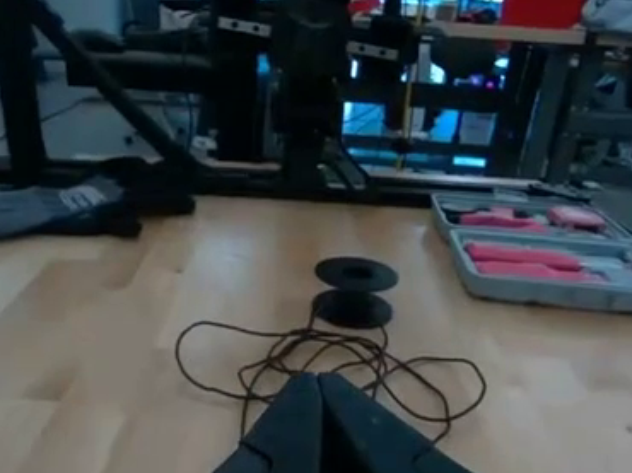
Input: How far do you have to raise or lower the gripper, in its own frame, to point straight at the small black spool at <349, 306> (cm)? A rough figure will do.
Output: The gripper should go 11 cm down.
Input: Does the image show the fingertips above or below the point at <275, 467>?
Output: In the image, the fingertips are above the point at <275, 467>.
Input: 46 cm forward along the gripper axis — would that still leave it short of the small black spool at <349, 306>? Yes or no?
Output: No.
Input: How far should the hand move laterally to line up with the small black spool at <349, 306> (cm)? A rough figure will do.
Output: 6 cm right, approximately.
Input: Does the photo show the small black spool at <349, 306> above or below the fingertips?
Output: The small black spool at <349, 306> appears above the fingertips in the photo.
